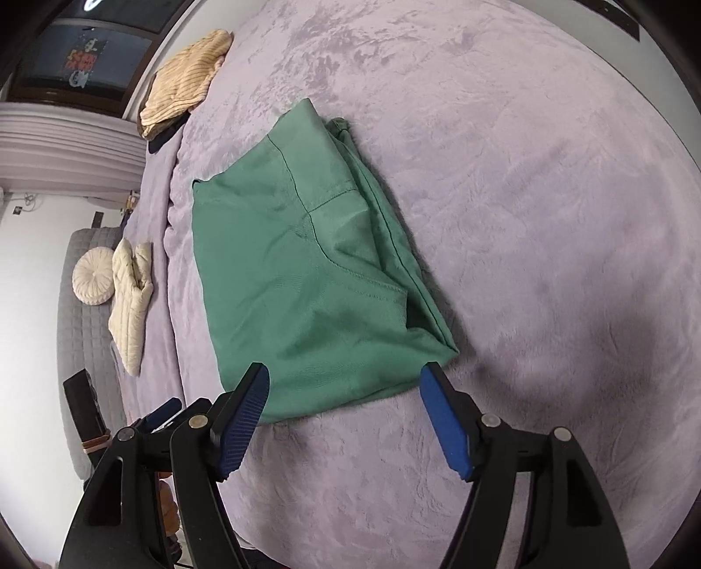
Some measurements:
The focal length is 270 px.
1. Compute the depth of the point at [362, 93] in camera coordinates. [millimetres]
It's roughly 217 mm from the lens.
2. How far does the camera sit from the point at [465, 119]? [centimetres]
Depth: 14.7 cm.
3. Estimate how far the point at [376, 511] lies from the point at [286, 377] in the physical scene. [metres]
They're about 0.146 m apart.
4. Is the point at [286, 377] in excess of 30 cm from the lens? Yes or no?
no
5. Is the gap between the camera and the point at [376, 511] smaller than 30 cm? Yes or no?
yes
